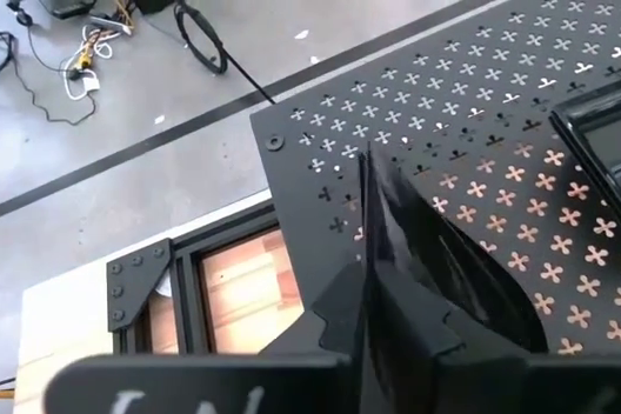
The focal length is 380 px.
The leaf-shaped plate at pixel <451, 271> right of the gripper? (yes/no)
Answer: yes
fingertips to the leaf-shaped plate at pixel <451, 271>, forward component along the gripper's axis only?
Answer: 1.3 centimetres
